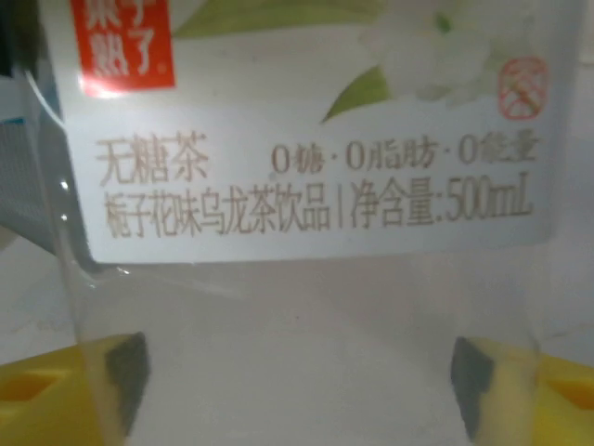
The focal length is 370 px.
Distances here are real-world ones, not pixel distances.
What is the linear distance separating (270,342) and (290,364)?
0.089ft

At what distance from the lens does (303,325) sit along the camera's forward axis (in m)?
0.308

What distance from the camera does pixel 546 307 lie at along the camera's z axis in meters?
0.264

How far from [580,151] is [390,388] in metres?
0.277

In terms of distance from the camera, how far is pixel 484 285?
0.285 metres

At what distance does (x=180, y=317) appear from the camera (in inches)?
13.75

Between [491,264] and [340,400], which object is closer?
[340,400]

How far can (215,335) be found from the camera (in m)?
0.327

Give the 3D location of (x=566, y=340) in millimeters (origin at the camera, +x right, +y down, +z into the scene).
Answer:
(186, 81, 248)

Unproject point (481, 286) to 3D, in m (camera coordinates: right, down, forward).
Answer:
(0.147, 0.050, 0.286)

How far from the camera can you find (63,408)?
63mm

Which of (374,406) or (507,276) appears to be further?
(507,276)

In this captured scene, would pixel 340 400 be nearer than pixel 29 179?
Yes

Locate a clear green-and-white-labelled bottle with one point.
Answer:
[307, 186]

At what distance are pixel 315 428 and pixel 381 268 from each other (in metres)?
0.137

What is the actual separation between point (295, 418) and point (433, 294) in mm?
144

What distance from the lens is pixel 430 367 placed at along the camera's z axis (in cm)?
26.2

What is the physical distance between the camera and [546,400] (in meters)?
0.061
